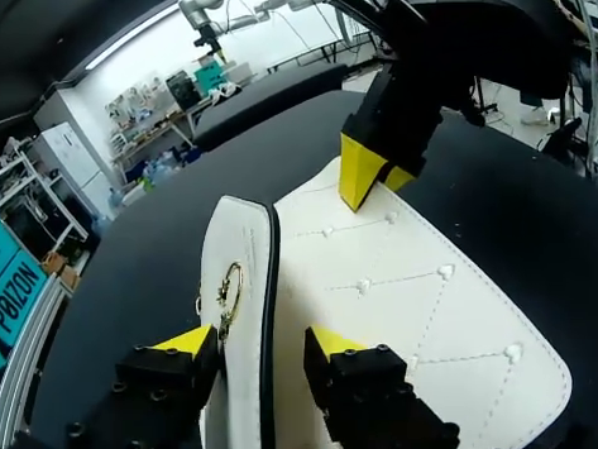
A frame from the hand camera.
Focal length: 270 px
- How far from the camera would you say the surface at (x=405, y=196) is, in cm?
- 23.1cm
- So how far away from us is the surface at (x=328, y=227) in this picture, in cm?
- 16.6cm
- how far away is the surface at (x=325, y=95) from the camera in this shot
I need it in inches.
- 24.5in
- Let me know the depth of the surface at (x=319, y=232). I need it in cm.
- 16.8cm
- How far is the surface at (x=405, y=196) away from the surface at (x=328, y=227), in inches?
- 4.2in
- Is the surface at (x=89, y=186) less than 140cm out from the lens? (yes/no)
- no
